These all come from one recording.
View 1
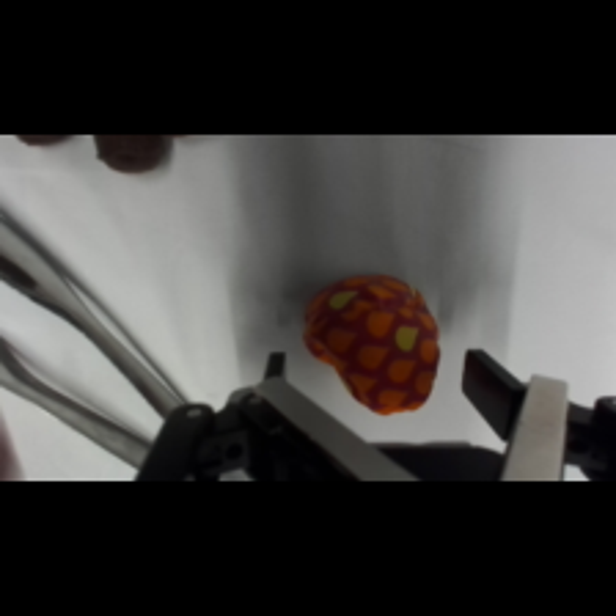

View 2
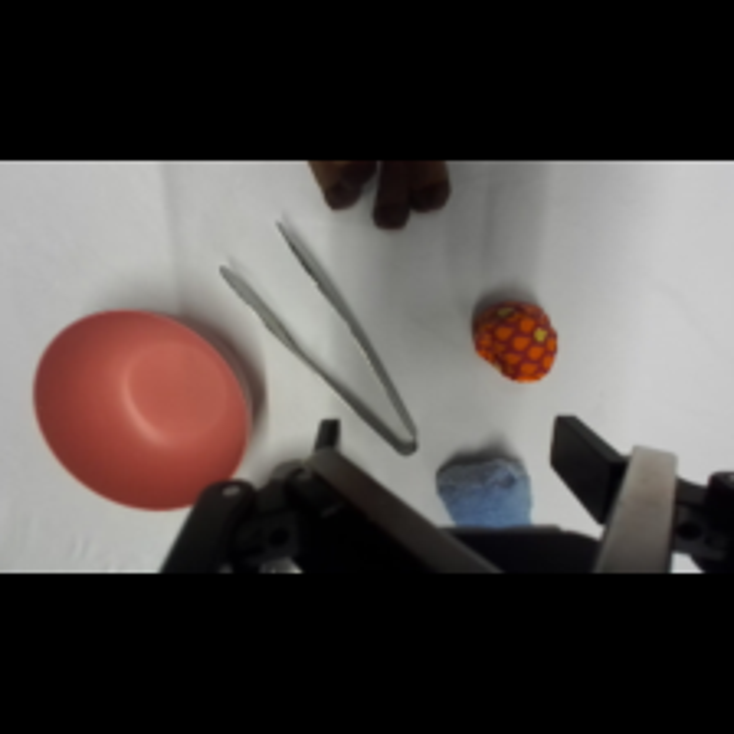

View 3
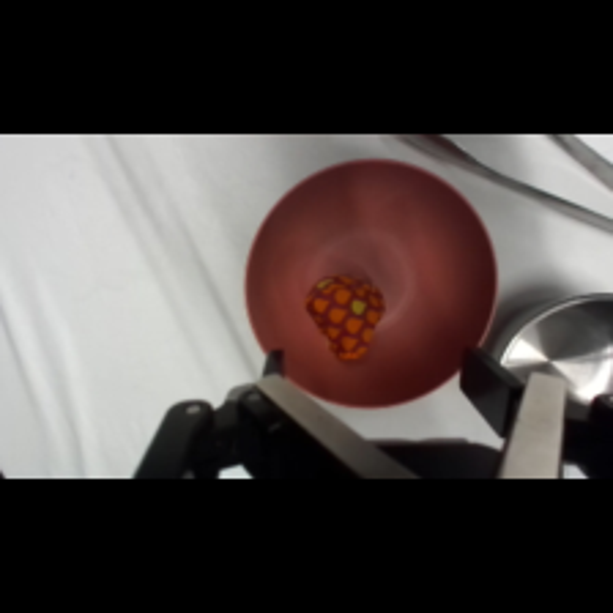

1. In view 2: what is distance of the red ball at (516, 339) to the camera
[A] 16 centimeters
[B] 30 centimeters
[B]
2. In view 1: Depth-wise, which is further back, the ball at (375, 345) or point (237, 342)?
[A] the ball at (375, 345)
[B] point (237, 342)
[B]
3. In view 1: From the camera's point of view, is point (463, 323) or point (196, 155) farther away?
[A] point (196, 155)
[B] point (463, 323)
[B]
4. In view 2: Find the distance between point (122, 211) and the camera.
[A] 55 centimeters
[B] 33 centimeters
[B]
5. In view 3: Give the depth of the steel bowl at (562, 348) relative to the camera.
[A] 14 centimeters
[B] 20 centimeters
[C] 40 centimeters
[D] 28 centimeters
[D]
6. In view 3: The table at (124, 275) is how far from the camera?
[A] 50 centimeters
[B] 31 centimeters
[B]
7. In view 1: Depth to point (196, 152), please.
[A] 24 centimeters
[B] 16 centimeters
[B]
